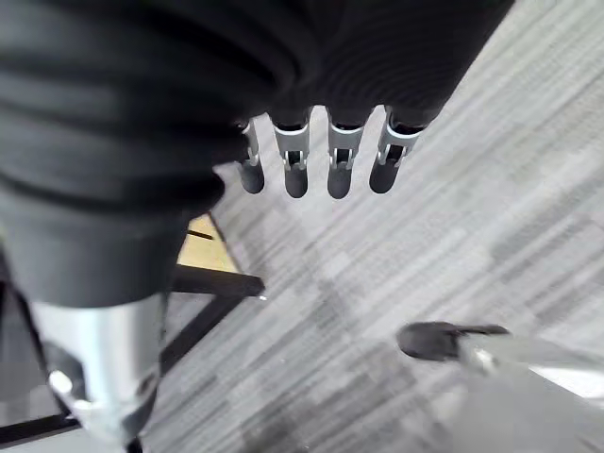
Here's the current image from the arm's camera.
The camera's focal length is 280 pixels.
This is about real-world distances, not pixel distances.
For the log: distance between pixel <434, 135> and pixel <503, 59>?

around 20.7 cm

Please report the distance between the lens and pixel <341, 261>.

around 66.6 cm

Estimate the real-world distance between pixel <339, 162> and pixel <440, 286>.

around 50.6 cm

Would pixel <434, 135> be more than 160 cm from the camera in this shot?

nope

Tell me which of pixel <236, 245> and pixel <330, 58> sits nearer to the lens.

pixel <330, 58>

